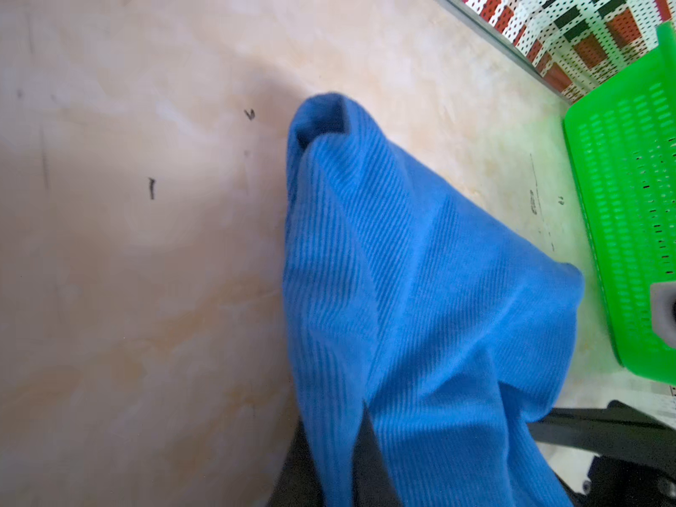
<question>Estimate the camera's range to the spot at pixel (183, 298).</question>
<answer>9.2 cm</answer>
<question>Could you work out the distance between the spot at pixel (148, 255) and the spot at pixel (183, 298)?</question>
<answer>1.6 cm</answer>
<question>Going by depth from the camera, is the spot at pixel (582, 71) the nearer one relative to the spot at pixel (56, 152)? True or false?</question>
<answer>false</answer>
<question>how far is the spot at pixel (506, 178) from the spot at pixel (163, 153) in real life</question>
<answer>25.6 cm</answer>
<question>Am I right that the spot at pixel (99, 453) is closer to the camera than the spot at pixel (506, 178), or not? True or false?</question>
<answer>true</answer>
<question>Range to the spot at pixel (148, 255)?</question>
<answer>8.8 cm</answer>
<question>Where along the depth axis is the spot at pixel (163, 153), counting from the camera?</question>
<answer>9.5 cm</answer>
<question>How far off is the spot at pixel (99, 453) from the spot at pixel (56, 152)?</question>
<answer>7.9 cm</answer>
